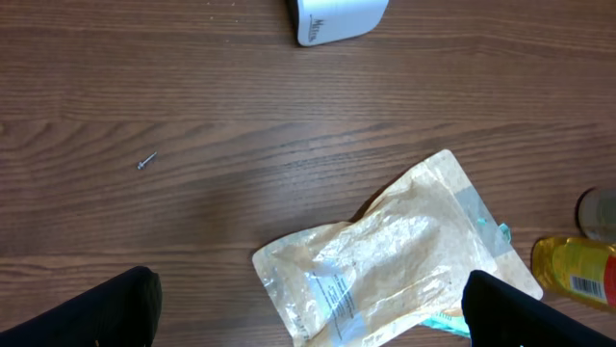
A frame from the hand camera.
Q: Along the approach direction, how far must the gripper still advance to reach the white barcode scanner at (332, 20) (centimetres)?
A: Around 25.6 centimetres to go.
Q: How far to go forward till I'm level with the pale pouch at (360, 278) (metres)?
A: Roughly 0.150 metres.
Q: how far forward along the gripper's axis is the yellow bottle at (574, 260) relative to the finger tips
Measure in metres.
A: Roughly 0.169 metres ahead of the tips.
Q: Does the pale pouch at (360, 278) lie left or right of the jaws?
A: Right, that's it.
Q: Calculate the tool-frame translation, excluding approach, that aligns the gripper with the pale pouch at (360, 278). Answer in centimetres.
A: Move the gripper 4.9 centimetres to the right and 14.4 centimetres down.
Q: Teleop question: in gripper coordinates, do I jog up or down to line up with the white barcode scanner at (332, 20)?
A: Move up.
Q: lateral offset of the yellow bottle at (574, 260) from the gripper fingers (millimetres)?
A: Maybe 264 millimetres to the right.
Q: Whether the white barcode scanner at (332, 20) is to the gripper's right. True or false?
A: true
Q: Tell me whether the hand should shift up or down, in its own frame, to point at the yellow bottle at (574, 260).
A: Move the gripper down.
